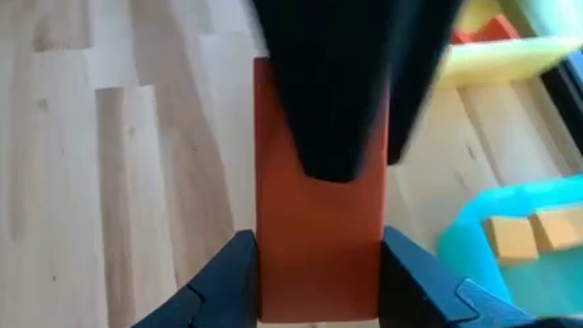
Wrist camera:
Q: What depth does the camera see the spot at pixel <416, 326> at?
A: About 0.068 meters
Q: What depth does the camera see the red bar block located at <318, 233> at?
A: About 0.092 meters
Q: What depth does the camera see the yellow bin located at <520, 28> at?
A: About 0.444 meters
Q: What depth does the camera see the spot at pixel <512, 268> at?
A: About 0.333 meters
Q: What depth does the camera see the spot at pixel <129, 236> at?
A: About 0.285 meters
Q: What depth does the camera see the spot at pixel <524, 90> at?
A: About 0.422 meters
